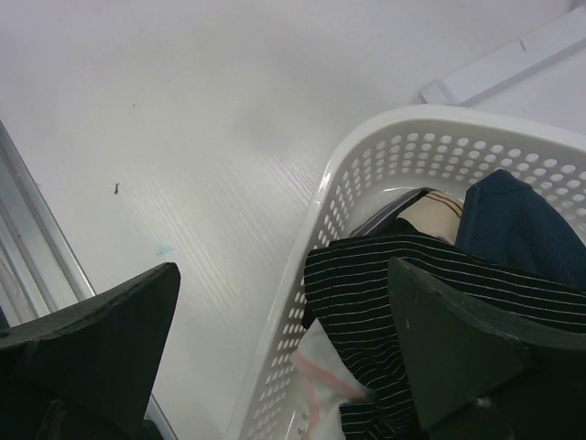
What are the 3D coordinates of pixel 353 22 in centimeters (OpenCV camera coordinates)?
(6.1, -20.5, 36.8)

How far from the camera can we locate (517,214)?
0.23 m

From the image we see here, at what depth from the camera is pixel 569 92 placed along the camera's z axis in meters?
0.32

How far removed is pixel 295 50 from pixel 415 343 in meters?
0.34

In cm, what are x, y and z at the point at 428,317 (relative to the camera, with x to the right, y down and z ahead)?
(3.8, 2.7, 10.4)

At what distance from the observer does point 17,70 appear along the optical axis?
1.381ft

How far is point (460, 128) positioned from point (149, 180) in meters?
0.29

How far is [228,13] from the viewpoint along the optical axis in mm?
394

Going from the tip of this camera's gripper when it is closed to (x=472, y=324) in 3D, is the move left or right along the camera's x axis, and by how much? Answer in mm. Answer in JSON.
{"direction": "right", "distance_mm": 45}

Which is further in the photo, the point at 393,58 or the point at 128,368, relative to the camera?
the point at 393,58

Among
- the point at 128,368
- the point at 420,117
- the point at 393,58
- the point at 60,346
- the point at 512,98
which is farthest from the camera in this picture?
the point at 393,58

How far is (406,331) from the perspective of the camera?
12.5 centimetres

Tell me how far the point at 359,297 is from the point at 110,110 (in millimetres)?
343

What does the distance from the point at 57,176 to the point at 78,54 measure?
0.15 metres

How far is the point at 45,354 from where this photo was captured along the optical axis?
0.230 feet

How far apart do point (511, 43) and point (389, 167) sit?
7.19 inches

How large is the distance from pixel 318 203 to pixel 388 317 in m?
0.09

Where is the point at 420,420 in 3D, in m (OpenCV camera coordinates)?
(0.039, 0.062, 0.112)

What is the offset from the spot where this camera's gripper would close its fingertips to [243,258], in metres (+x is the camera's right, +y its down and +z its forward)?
(-0.042, 0.014, 0.185)

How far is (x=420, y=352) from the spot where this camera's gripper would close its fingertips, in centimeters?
6.2

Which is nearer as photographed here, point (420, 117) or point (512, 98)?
point (420, 117)

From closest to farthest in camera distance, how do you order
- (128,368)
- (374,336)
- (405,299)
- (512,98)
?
(128,368)
(405,299)
(374,336)
(512,98)

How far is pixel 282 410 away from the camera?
0.29m

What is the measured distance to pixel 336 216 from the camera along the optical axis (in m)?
0.28

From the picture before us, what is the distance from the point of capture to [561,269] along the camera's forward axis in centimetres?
22.9

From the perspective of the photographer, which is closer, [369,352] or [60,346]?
[60,346]

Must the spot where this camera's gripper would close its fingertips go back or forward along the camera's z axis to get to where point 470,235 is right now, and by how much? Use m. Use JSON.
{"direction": "forward", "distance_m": 0.062}
